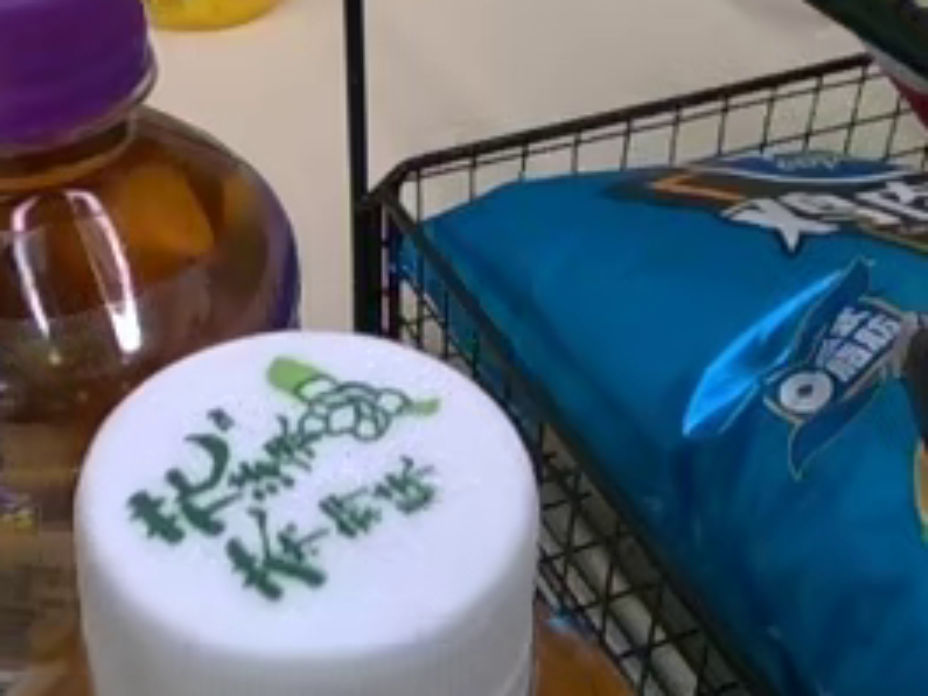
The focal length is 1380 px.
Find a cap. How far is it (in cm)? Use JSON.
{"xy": [306, 505], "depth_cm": 8.4}
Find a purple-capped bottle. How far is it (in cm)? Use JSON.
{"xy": [50, 218], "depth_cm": 15.5}
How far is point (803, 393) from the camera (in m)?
0.193
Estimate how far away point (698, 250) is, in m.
0.222
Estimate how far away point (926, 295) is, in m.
0.195
